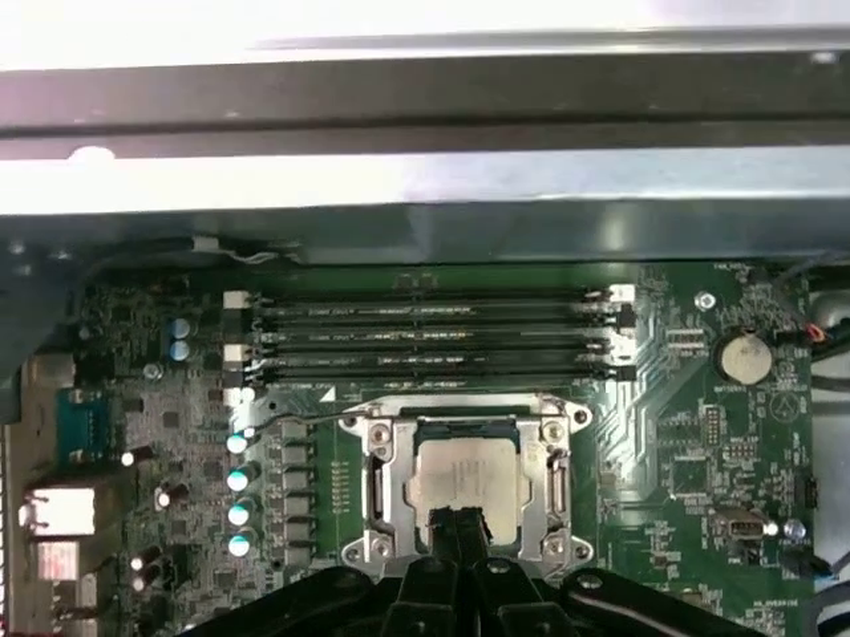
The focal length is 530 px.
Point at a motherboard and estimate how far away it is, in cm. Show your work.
Location: (279, 414)
Edge pixels: (56, 449), (810, 449)
Apparent size = 810 - 56 = 754 px
True size: about 30.5 cm
Distance from the camera = focal length * true size / apparent size = 530 * 30.5 / 754 = 21.4 cm
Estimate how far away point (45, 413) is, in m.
0.199
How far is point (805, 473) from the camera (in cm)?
21.5
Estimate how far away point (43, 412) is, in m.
0.198
